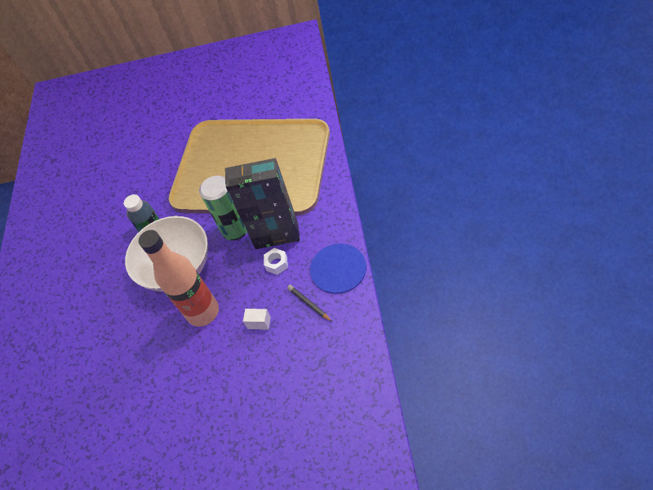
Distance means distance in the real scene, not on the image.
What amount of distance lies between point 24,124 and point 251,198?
1375 mm

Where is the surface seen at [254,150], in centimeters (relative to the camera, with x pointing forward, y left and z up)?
(120.2, 14.9, 19.5)

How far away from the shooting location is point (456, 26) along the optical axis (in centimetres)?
224.2

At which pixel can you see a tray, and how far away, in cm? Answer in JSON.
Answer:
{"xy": [249, 145], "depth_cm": 121.2}

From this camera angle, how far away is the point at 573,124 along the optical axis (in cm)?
189.4

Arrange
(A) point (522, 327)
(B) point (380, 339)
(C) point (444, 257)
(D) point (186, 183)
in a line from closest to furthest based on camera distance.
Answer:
(B) point (380, 339), (D) point (186, 183), (A) point (522, 327), (C) point (444, 257)

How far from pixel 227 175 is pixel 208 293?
0.200 m

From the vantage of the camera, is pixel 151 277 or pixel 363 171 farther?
pixel 363 171

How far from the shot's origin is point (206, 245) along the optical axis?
1.020m

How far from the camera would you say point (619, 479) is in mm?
1320

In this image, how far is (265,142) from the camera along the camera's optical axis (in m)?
1.210

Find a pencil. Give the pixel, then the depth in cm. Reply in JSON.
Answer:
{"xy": [308, 302], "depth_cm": 98.3}

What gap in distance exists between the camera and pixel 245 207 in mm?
964

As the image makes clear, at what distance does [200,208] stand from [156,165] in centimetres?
18.0

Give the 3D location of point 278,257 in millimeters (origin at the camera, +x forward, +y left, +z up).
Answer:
(1049, 86, -23)

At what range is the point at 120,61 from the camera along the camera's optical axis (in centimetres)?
143.2

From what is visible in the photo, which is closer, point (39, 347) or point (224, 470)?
point (224, 470)

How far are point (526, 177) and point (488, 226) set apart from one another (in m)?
0.220

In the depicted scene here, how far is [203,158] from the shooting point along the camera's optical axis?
1.212m
